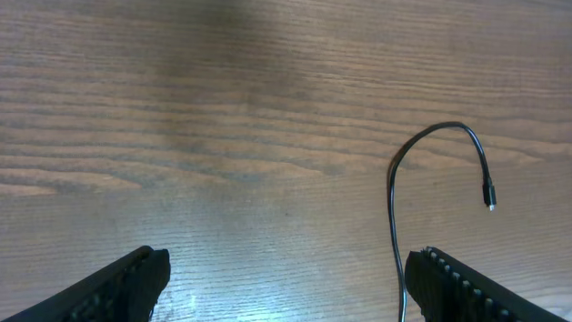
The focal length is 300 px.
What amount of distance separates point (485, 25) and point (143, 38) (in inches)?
14.56

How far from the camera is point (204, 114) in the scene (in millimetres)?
258

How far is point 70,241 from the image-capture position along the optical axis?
0.23 m

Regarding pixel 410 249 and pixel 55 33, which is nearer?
pixel 55 33

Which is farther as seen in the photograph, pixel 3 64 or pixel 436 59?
pixel 436 59

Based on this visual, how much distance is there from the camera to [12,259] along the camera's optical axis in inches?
8.66

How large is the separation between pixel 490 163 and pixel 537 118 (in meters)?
0.09

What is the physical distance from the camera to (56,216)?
0.747ft

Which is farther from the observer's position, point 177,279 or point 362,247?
point 362,247

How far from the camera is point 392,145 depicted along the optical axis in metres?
0.30

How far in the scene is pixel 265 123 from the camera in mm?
271

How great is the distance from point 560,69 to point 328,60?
1.039 ft

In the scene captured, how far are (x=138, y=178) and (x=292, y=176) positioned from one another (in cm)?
13.1

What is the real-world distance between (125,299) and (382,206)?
0.26m

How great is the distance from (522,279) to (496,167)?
0.442ft

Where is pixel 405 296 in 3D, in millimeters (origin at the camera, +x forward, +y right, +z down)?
(295, 120, 137)

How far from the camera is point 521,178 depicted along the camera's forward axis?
343 millimetres

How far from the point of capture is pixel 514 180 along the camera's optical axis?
0.34 m

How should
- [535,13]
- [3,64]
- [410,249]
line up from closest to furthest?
[3,64] < [410,249] < [535,13]

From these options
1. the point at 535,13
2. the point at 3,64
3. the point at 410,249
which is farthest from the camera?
the point at 535,13

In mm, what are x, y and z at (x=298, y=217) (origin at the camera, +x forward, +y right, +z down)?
(275, 12, 53)

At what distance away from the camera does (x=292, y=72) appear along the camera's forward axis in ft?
0.92

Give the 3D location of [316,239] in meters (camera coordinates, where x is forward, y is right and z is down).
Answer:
(0.278, 0.029, 0.074)
